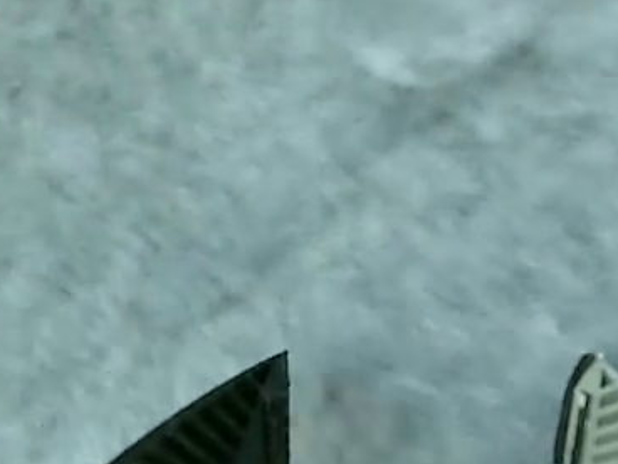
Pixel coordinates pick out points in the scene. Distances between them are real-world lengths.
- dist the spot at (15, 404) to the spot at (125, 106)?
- Approximately 6 cm.
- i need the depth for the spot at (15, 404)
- Approximately 14 cm.
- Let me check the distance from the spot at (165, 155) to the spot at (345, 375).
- Approximately 5 cm.
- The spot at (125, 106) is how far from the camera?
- Approximately 13 cm.
